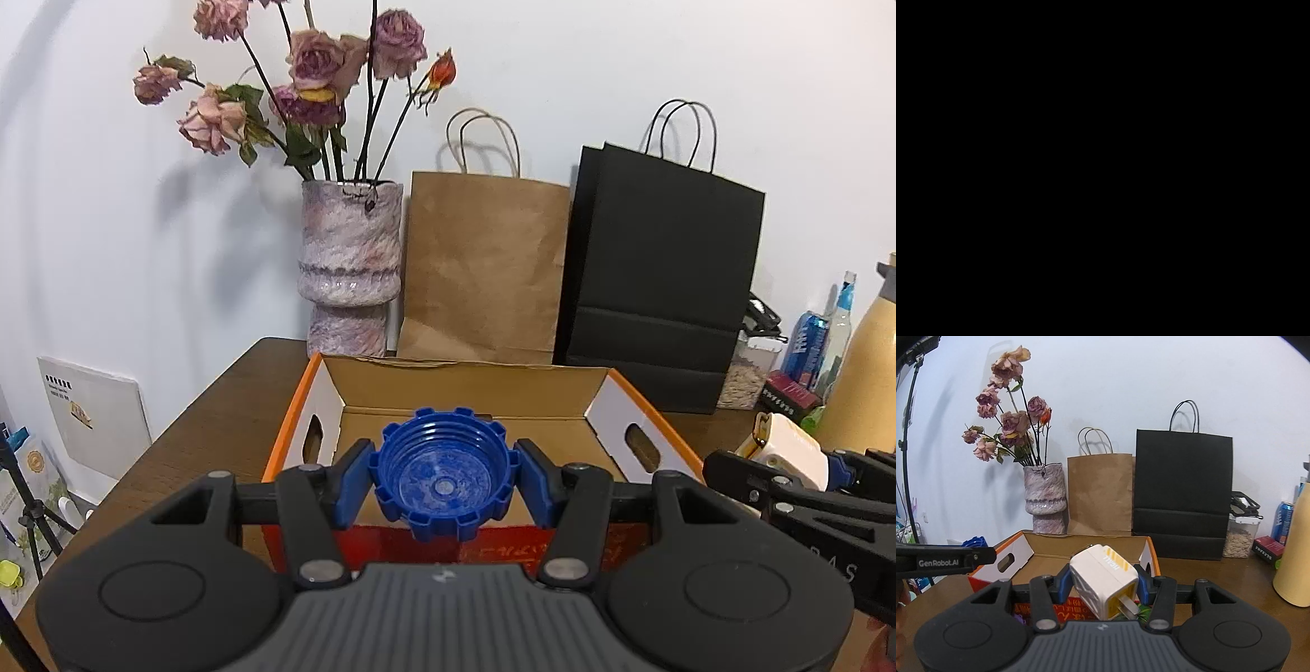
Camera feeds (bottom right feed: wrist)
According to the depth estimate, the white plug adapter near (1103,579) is 4.4 inches from the camera.
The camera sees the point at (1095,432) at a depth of 21.9 inches.
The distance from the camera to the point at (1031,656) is 1.6 inches.
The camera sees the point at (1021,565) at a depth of 17.0 inches.
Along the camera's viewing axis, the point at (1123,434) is 21.2 inches out.
